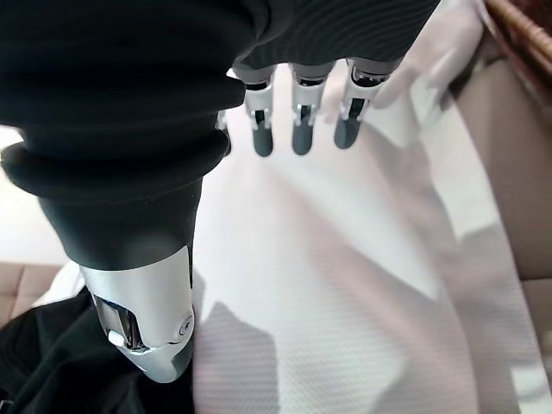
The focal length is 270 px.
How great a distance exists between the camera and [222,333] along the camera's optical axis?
189 mm

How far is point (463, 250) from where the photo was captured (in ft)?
0.787

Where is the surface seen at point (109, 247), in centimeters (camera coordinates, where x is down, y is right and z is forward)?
(0.7, -3.5, 6.3)

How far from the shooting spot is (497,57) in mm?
298

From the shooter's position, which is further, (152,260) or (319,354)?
(319,354)

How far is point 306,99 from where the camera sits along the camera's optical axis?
5.88 inches

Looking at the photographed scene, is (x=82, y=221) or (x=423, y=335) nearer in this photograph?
(x=82, y=221)

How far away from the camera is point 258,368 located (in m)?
0.175

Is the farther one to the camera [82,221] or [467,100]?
[467,100]

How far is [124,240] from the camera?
63 mm

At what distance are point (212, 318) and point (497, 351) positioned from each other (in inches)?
8.56

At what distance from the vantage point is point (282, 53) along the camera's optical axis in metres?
0.098

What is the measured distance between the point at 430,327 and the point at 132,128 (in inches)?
8.88

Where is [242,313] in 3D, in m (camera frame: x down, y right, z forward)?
(0.067, -0.014, 0.194)

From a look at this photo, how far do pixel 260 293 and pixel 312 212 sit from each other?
7.6cm

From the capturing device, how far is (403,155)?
272 mm

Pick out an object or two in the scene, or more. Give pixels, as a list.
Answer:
- white cloth (344, 260)

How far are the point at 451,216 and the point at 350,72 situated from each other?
0.194 metres
